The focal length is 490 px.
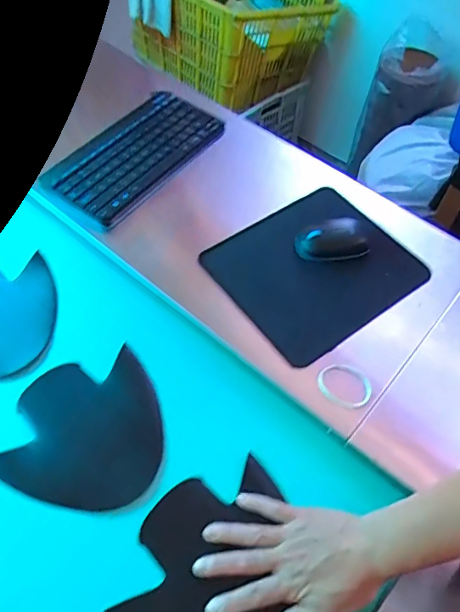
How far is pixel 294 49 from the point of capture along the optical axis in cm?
173.1

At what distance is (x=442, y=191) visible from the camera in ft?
3.643

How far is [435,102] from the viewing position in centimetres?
156.0

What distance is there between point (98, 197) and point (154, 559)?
18.46 inches

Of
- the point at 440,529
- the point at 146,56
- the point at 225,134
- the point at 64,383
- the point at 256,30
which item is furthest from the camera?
the point at 146,56

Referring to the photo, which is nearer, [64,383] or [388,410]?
[64,383]

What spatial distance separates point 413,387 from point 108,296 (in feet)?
1.406

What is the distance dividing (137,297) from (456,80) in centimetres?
143.7

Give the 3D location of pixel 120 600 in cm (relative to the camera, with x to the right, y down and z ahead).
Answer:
(-10.2, 27.5, 45.6)

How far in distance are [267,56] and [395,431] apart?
1.418m

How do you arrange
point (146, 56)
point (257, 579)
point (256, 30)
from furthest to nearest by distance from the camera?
point (146, 56)
point (256, 30)
point (257, 579)

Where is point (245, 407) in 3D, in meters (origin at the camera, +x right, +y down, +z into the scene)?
(0.018, 0.117, 0.564)

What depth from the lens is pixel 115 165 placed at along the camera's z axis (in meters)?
0.732

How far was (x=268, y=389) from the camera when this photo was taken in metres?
0.572

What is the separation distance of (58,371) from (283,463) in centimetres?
29.1

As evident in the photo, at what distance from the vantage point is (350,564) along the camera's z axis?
43.3 centimetres

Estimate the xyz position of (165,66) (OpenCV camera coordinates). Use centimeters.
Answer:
(-25.1, -93.9, 191.9)

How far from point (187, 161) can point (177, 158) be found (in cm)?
2.0

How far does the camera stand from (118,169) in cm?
73.2

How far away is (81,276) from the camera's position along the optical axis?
2.219 feet

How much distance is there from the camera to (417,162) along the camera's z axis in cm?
128.4

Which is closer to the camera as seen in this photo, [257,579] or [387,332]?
[257,579]

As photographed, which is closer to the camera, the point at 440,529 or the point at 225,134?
the point at 440,529
